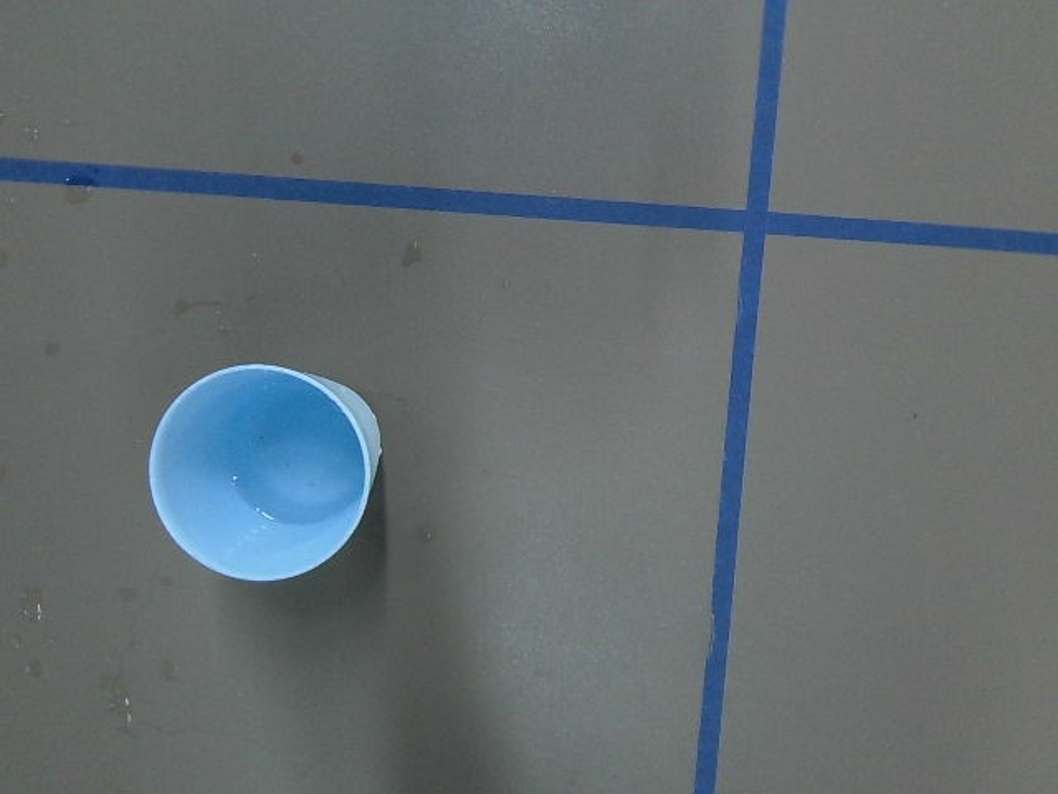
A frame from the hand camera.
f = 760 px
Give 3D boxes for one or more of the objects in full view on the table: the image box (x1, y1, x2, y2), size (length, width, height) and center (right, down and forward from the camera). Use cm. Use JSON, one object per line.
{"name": "light blue cup", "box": [149, 364, 380, 581], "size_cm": [7.4, 7.3, 7.8], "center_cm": [-9.8, 2.4, 30.8]}

